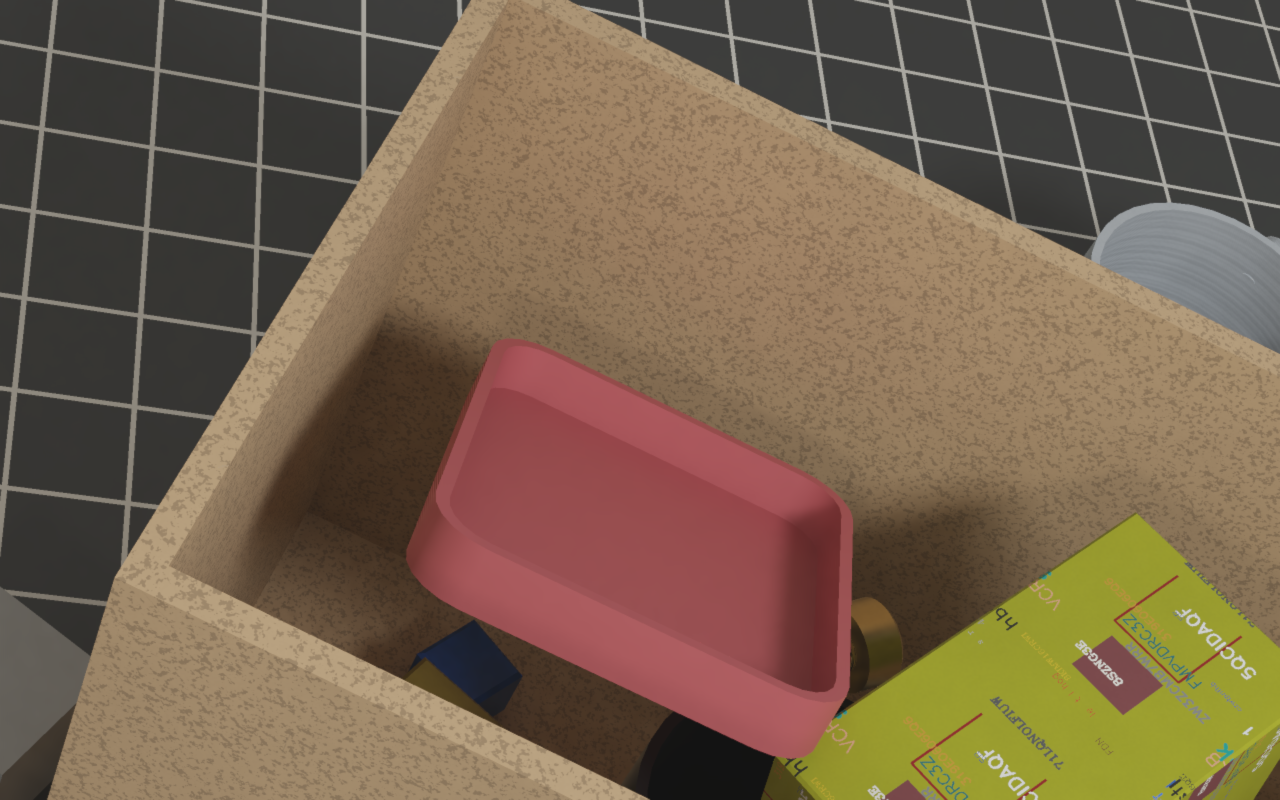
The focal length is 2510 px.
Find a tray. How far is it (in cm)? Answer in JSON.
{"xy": [643, 548], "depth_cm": 57.7}
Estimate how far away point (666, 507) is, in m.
0.60
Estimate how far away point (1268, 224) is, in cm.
98.1
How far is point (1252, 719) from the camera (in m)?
0.56
